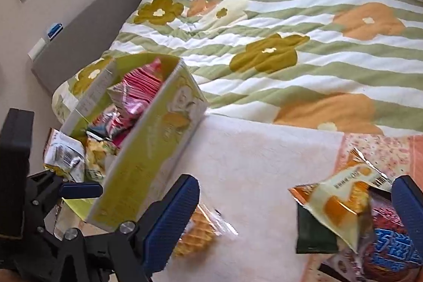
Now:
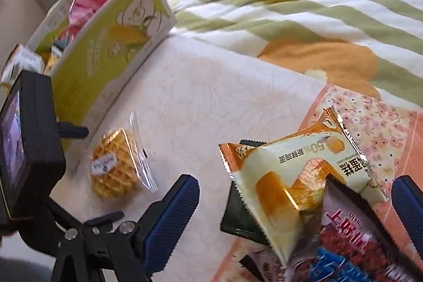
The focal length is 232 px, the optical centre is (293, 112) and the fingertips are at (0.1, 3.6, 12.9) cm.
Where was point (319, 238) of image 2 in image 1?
[373, 225]
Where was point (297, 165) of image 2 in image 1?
[347, 188]
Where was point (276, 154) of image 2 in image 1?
[332, 184]
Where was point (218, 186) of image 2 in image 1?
[286, 222]
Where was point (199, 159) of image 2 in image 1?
[267, 207]
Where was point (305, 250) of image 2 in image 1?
[365, 239]
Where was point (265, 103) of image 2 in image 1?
[305, 157]
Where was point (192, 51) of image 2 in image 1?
[232, 127]
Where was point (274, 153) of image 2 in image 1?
[330, 184]
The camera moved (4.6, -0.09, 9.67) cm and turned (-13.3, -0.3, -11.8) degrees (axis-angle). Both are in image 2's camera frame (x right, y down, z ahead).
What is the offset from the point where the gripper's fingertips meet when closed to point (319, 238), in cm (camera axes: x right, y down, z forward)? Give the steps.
Same point in image 1: (373, 225)
Lens distortion: too large to triangulate
Depth ≈ 12.9 cm
Right of the camera ≈ 1.6 cm
Down from the camera ≈ 7.9 cm
From the fingertips = (right, down, depth) − fingertips = (1.6, 7.9, 12.9) − (0.1, 3.6, 12.9) = (1.5, 4.3, 0.0) cm
Between the fingers? no
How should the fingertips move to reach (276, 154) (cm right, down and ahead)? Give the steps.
Same point in image 1: (332, 184)
Lens distortion: small
Without the rotation = (332, 184) rotated by (13.3, 0.3, 11.8) degrees = (322, 135)
Parallax in x = 322 − 276 = 46 px
Pixels from centre = 322 − 293 = 29 px
Depth = (focal length × move right − pixels from centre × move ahead) ÷ parallax = (232 × 4.6 − 29 × 9.67) ÷ 46 = (1067.2 − 280.43) ÷ 46 = 786.77 ÷ 46 = 17.1 cm
Right of the camera = (x − centre x) × depth ÷ focal length = (276 − 293) × 17.1 ÷ 232 = -1.3 cm
Down from the camera = (y − centre y) × depth ÷ focal length = (154 − 112) × 17.1 ÷ 232 = 3.1 cm
From the fingertips = (right, down, depth) − fingertips = (-1.3, 3.1, 17.1) − (0.1, 3.6, 12.9) = (-1.4, -0.5, 4.2) cm
Between the fingers? no
